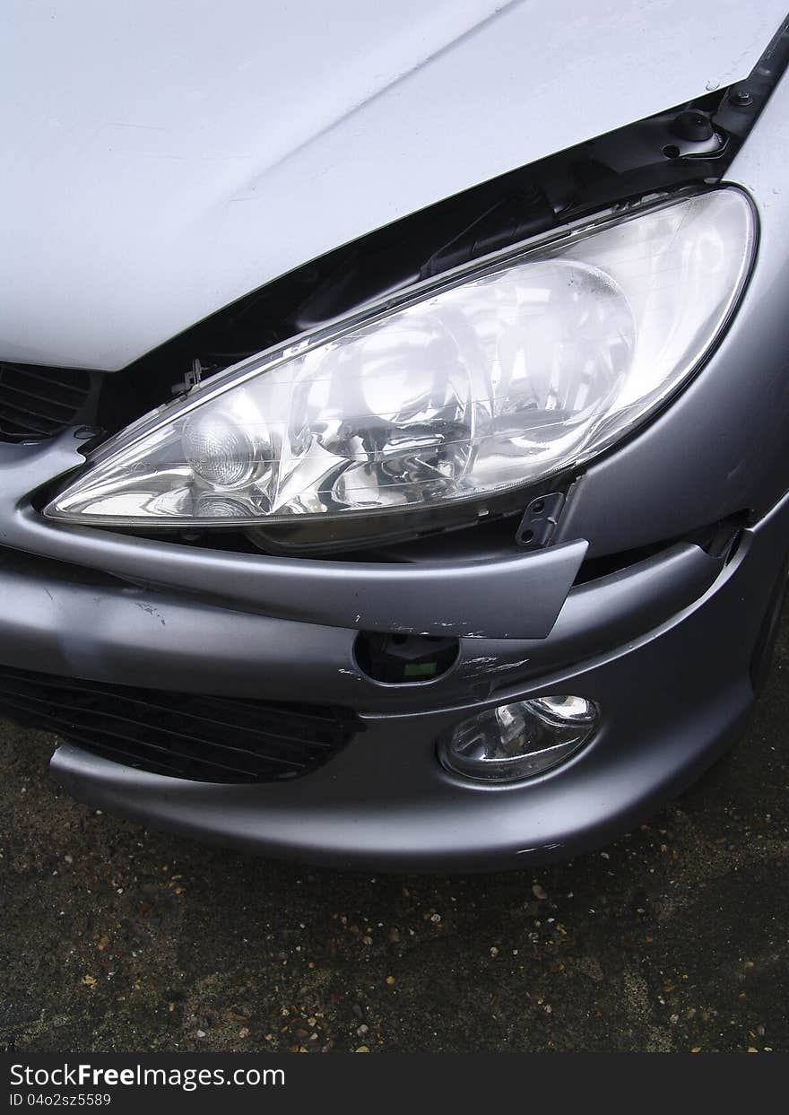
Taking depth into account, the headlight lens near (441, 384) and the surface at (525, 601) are 18 centimetres apart.
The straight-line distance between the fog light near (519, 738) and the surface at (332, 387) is 37 centimetres.
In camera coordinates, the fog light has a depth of 139 centimetres.
